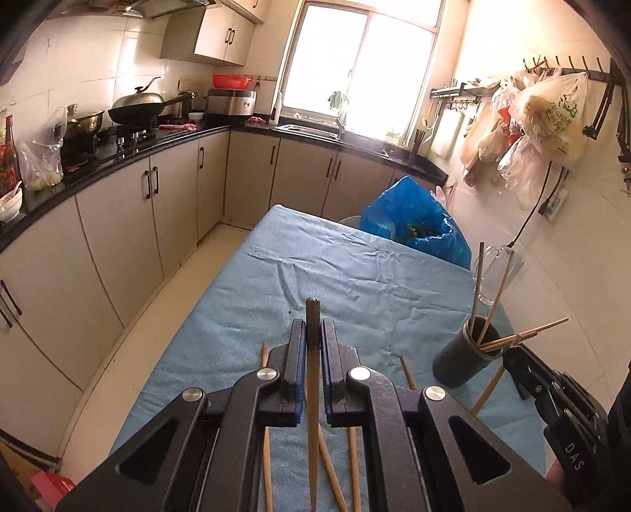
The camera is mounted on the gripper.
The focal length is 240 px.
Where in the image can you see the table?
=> (236, 315)
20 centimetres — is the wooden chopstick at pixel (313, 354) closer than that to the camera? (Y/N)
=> Y.
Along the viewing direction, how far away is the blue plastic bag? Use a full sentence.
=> From the lens, the blue plastic bag is about 88.8 centimetres away.
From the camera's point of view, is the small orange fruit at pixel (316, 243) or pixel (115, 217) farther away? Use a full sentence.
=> There isn't a small orange fruit in this view.
